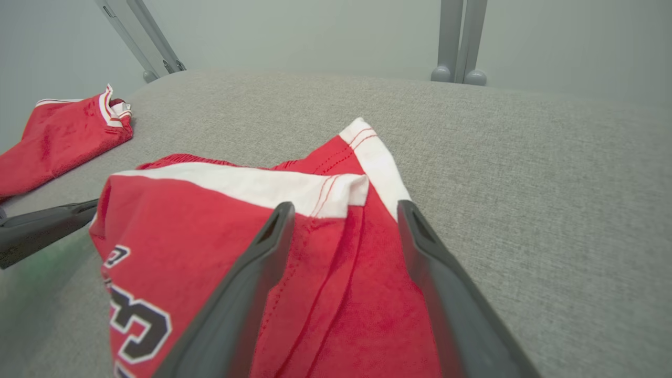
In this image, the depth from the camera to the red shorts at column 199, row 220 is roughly 11.2 centimetres.
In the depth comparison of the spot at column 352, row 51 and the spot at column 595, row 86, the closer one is the spot at column 595, row 86.
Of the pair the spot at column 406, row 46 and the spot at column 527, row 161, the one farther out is the spot at column 406, row 46.
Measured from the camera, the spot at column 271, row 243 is 8.5 centimetres away.
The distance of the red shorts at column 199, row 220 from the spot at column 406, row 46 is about 57.6 centimetres.
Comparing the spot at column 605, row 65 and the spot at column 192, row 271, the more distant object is the spot at column 605, row 65.
